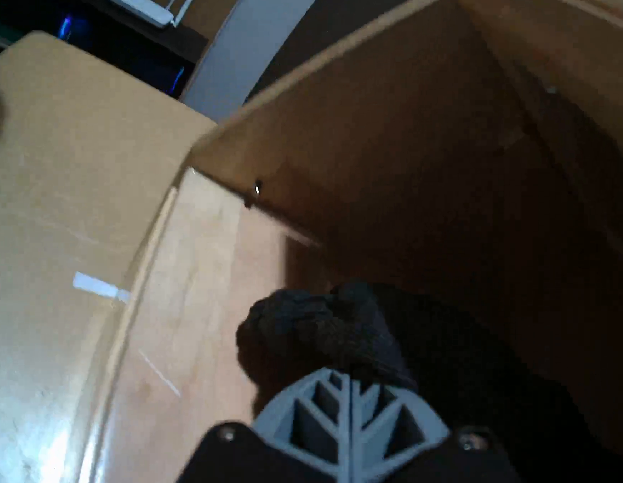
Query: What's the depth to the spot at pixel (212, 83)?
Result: 141.2cm
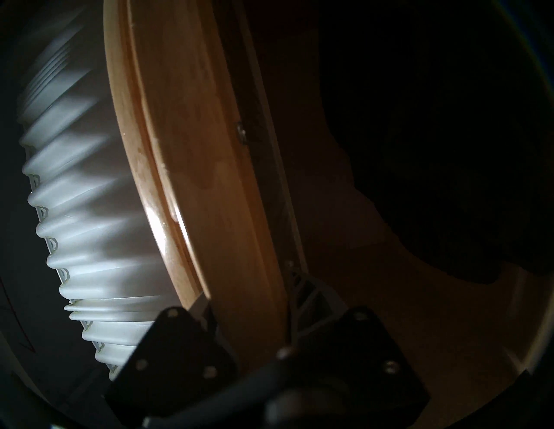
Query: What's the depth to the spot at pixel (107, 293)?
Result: 112.4cm
